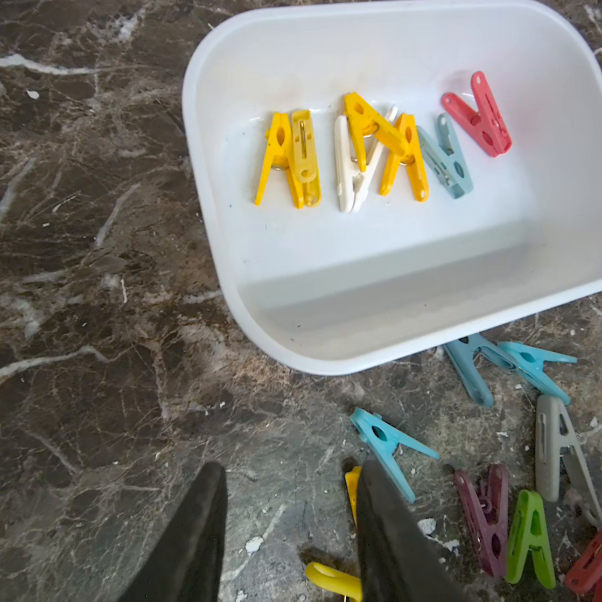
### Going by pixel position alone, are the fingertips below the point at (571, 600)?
No.

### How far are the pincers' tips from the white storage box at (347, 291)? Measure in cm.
The white storage box at (347, 291) sits 14.0 centimetres from the gripper's fingertips.

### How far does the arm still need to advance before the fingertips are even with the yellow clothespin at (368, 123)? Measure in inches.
The axial distance from the jaws to the yellow clothespin at (368, 123) is 7.0 inches.

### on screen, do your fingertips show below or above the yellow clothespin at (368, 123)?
The fingertips appear below the yellow clothespin at (368, 123) in the image.

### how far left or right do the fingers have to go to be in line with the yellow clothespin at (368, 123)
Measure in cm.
Lining my fingers up with the yellow clothespin at (368, 123) takes a sideways move of 4.9 centimetres right.

